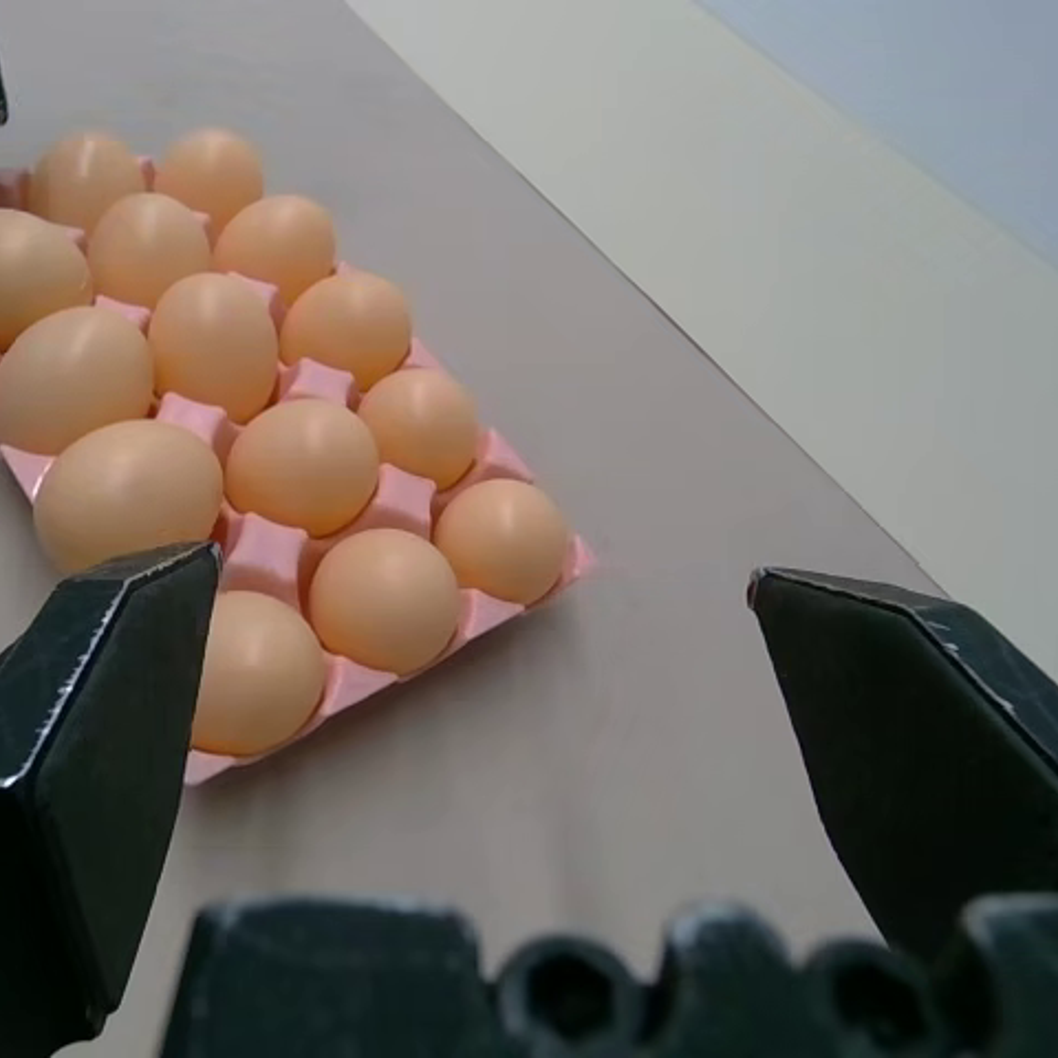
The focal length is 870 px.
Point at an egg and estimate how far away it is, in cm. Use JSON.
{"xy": [137, 486], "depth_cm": 20.9}
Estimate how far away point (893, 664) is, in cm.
7.5
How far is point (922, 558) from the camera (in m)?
0.351
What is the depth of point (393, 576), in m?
0.219
